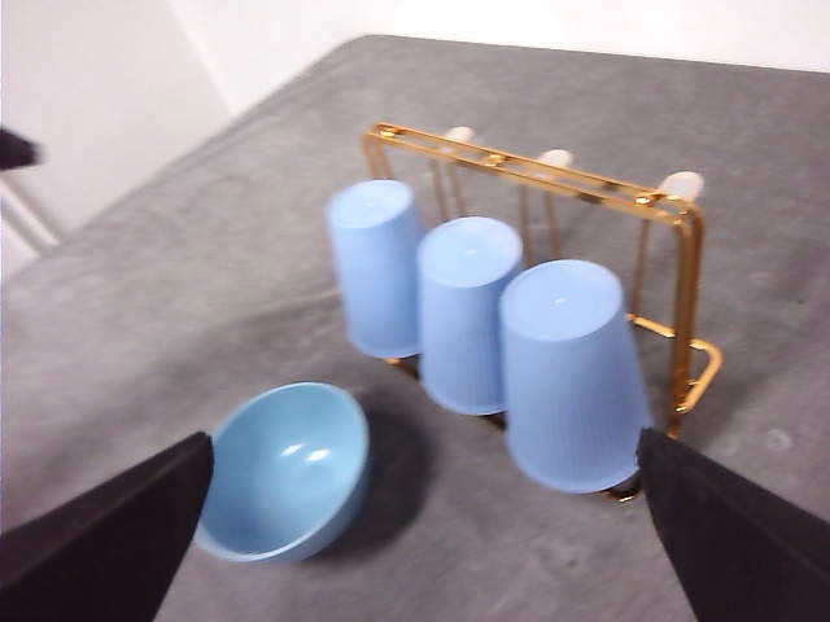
[request] Which direction, right or left, would the cup travel in this view if relocated to the gripper's other side?
[reply] Left
[request] To centre the cup in a zoomed-in view, which direction should the image itself be dragged, right or left?
[reply] Left
